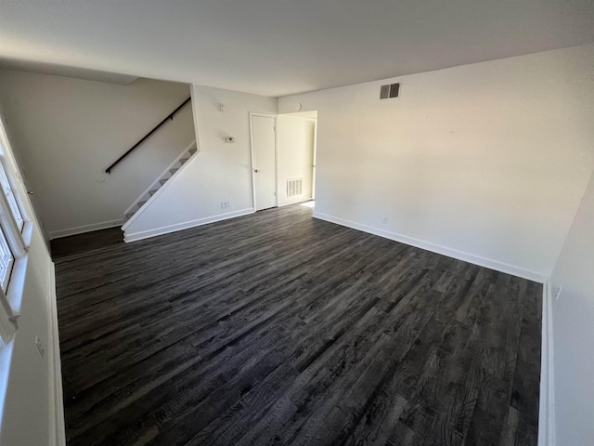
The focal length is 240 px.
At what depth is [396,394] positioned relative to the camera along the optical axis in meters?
1.61

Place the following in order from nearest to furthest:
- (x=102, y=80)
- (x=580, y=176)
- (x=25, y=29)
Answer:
(x=25, y=29)
(x=580, y=176)
(x=102, y=80)

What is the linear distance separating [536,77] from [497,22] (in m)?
1.20

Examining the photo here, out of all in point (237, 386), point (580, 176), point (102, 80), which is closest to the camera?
point (237, 386)

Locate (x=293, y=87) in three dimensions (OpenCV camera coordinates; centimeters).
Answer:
(-6, -242, 435)

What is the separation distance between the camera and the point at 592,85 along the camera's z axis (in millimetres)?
2318

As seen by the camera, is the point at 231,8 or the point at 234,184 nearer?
the point at 231,8

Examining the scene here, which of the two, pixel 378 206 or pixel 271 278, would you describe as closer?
pixel 271 278

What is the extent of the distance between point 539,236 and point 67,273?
5737mm

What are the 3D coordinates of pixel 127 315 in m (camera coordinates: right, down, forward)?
(-1.62, 0.88, 2.32)

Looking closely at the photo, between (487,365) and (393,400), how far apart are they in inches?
33.6

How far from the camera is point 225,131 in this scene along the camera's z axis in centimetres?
478

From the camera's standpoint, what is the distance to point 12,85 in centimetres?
356

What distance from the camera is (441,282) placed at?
290 cm

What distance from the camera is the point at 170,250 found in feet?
12.2

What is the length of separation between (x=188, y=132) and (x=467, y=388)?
609 cm

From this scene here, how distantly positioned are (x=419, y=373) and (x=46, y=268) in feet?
13.1

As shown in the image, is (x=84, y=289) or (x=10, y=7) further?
(x=84, y=289)

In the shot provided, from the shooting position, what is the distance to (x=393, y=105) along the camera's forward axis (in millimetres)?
3723

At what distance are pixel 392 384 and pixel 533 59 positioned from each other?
3496mm

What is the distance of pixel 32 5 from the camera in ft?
5.46

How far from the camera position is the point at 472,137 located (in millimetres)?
3088

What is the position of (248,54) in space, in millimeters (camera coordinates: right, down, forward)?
(-532, -1839, 2648)
